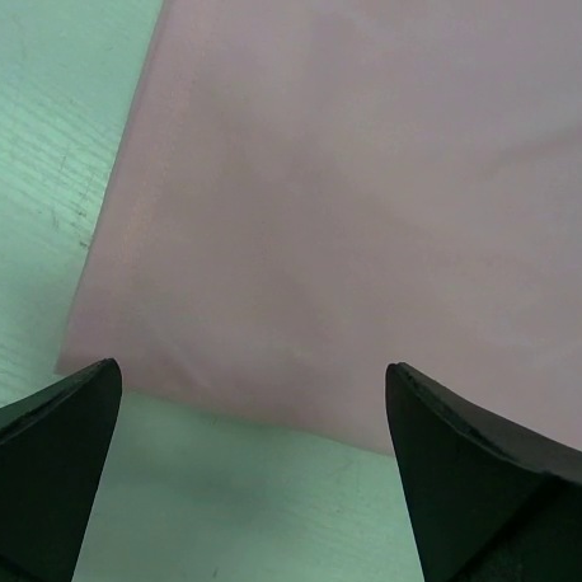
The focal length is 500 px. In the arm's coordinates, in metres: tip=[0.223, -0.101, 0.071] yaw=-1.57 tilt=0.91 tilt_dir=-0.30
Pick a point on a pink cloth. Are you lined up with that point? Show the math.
Pink cloth: pixel (357, 184)
Spot straight below the gripper: (209, 349)
Gap right in the picture ≈ 0.065 m
Gap up in the picture ≈ 0.070 m
Picture right, in the arm's axes = (cos(yaw), sin(yaw)) = (cos(-1.57), sin(-1.57)) = (0.001, -1.000)
Picture up, in the arm's axes = (-sin(yaw), cos(yaw)) = (1.000, 0.001)
Move = gap right × picture right + gap up × picture up = 0.065 × (0.001, -1.000) + 0.070 × (1.000, 0.001) = (0.070, -0.065) m
New position = tip + move = (0.223, -0.101) + (0.070, -0.065) = (0.293, -0.166) m
Length of the move = √(0.070² + (-0.065)²) = 0.096 m
Lined up (within 0.02 m)? 0.096 ≥ 0.02, so no
